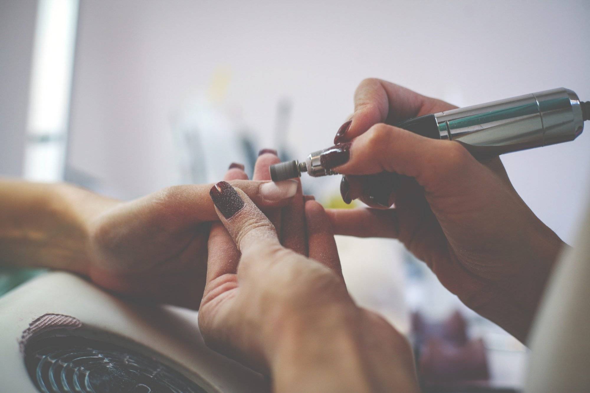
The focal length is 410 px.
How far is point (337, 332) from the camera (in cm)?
13.4
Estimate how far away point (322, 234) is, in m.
0.238
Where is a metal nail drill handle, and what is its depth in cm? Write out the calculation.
Location: (485, 127)
Endpoints: (270, 170), (581, 111)
Apparent size = sqrt((581 - 270)**2 + (170 - 111)**2) = 317 px
True size ~ 15.5 cm
Depth = focal length * true size / apparent size = 410 * 15.5 / 317 = 20.0 cm
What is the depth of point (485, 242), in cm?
22.1
